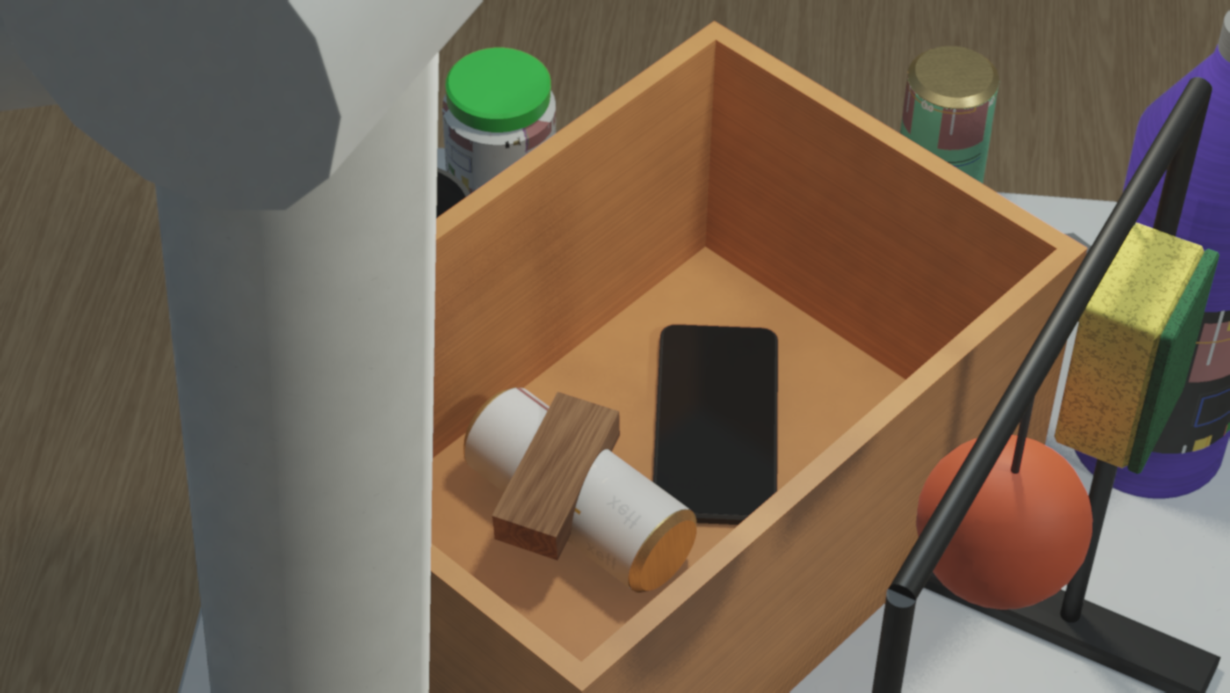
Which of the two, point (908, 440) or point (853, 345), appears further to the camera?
point (853, 345)

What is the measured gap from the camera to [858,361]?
1455 mm

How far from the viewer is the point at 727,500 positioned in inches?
54.10

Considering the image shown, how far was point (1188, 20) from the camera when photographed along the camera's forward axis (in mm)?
2760

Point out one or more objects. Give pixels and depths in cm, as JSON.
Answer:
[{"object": "block", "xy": [554, 475], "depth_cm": 132.8}, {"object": "sponge", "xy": [1135, 348], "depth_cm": 98.7}]

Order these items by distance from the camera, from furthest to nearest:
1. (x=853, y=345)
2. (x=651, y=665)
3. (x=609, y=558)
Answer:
1. (x=853, y=345)
2. (x=609, y=558)
3. (x=651, y=665)

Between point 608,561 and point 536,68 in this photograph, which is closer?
point 608,561

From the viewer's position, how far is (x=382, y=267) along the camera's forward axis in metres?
0.660

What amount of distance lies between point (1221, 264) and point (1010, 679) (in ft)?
0.806

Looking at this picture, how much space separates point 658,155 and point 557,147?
9.8cm

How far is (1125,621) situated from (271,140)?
84.6cm

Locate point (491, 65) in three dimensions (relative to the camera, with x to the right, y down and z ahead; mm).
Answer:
(-73, -167, 1470)

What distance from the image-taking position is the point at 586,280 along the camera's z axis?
142.8cm

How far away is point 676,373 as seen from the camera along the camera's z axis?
1437mm

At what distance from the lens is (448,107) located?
146.4 cm

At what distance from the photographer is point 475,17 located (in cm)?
275.4

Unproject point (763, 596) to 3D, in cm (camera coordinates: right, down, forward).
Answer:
(7.2, 12.2, 120.3)

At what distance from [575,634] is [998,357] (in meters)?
0.269
